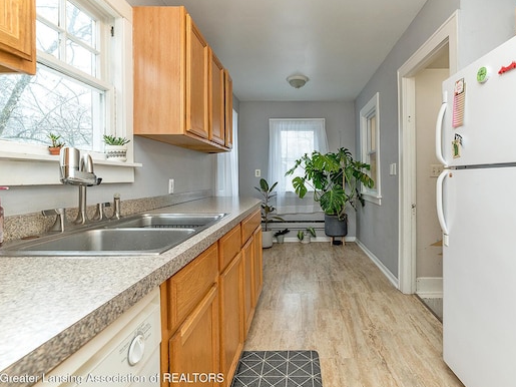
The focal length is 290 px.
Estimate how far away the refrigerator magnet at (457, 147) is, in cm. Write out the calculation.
Opposite edges: (457, 133), (457, 158)
Physical size: about 12.2 cm
Size in the image = 158 - 133 = 25 px
Depth = focal length * physical size / size in the image = 290 * 12.2 / 25 = 141.5 cm
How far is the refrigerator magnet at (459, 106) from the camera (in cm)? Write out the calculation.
Opposite edges: (459, 79), (458, 127)
Physical size: about 23.6 cm
Size in the image = sqrt((459 - 458)^2 + (127 - 79)^2) = 48 px
Depth = focal length * physical size / size in the image = 290 * 23.6 / 48 = 142.6 cm
